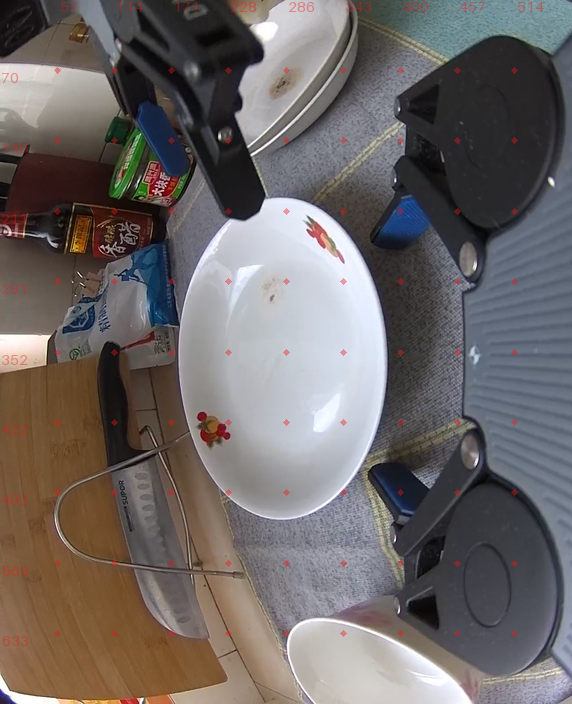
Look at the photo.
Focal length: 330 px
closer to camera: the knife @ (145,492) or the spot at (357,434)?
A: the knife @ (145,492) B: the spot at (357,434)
B
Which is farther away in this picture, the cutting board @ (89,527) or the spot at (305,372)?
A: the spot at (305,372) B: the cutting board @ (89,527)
B
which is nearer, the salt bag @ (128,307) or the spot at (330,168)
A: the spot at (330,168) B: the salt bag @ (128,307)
A
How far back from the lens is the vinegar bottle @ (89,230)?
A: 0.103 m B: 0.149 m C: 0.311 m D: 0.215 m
C
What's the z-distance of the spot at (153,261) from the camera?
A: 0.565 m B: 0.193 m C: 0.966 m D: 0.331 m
D
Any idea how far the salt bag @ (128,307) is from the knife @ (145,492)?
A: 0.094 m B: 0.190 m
B
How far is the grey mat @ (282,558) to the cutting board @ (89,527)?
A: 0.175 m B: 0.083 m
A
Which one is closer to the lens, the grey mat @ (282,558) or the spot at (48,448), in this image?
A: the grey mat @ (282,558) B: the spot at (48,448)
A
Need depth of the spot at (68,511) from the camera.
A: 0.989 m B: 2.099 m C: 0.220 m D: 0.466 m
C
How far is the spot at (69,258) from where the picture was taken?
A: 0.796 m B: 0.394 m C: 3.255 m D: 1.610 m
B
